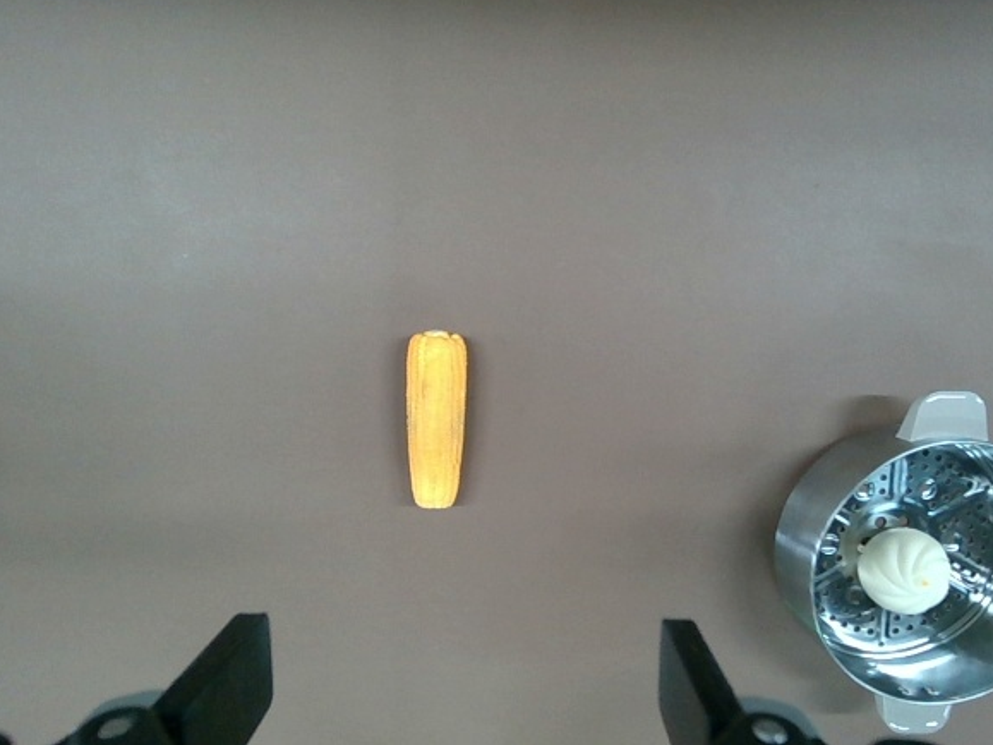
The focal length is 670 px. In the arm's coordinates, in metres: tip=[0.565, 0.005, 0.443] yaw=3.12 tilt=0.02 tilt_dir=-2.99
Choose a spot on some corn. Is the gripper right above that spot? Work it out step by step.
Corn: at (436, 354)
Spot straight below the gripper: (486, 403)
Gap right in the image ≈ -0.041 m
Gap up in the image ≈ 0.047 m
Image right, in the arm's axes = (cos(yaw), sin(yaw)) = (cos(3.12), sin(3.12)) = (-1.000, 0.022)
Image up, in the arm's axes = (-sin(yaw), cos(yaw)) = (-0.022, -1.000)
Move = gap right × image right + gap up × image up = -0.041 × (-1.000, 0.022) + 0.047 × (-0.022, -1.000) = (0.040, -0.048) m
Target = tip + move = (0.565, 0.005) + (0.040, -0.048) = (0.605, -0.043) m
Distance to move = √(0.040² + (-0.048)²) = 0.062 m
Lined up (within 0.02 m)? 0.062 ≥ 0.02, so no
